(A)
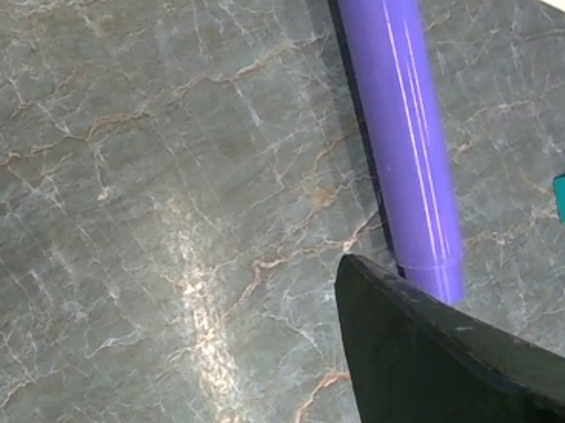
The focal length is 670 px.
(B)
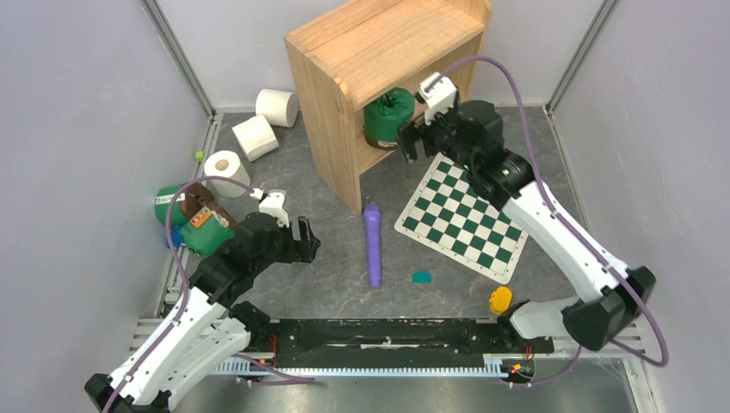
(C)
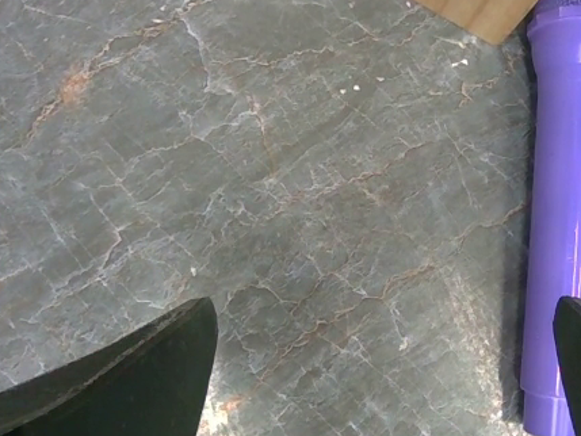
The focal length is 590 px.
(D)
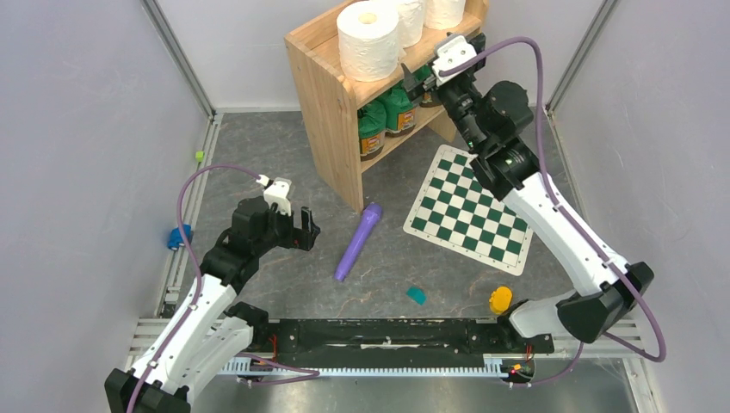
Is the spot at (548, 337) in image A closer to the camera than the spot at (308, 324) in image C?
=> No.
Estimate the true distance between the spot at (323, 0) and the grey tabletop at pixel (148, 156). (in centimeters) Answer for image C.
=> Approx. 11.9cm.
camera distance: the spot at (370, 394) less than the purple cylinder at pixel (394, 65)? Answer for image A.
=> Yes.
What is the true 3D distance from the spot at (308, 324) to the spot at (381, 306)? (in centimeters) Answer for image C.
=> Approx. 3.7cm.
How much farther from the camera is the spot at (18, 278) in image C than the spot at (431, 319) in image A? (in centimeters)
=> 17.7cm.
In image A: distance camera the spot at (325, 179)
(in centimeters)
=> Approx. 33.3cm.
